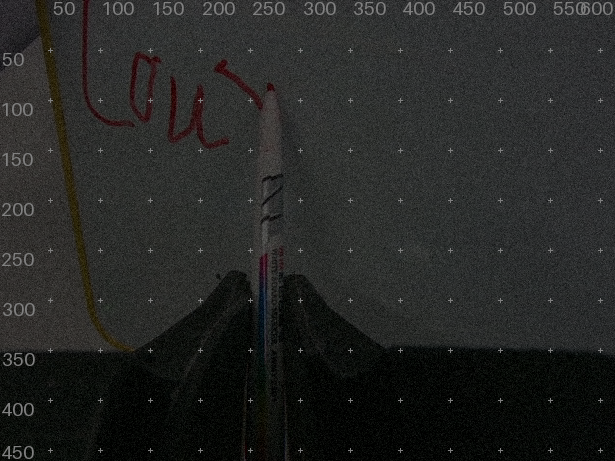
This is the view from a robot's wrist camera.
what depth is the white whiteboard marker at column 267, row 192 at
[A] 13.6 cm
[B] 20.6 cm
A
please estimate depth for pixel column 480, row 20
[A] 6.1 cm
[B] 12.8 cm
B
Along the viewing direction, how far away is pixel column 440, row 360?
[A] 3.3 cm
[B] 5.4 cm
A
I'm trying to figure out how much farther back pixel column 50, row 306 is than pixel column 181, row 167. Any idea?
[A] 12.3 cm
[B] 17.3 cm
A
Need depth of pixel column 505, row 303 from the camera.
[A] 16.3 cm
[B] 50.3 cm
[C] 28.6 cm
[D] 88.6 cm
A
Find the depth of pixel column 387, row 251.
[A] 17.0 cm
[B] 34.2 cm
A
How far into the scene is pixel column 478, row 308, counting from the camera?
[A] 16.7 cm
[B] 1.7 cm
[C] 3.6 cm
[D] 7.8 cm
A
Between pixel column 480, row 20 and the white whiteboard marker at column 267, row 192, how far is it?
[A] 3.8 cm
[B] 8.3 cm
B
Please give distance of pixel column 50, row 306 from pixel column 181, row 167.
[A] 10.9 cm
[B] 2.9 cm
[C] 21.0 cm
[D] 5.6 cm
C
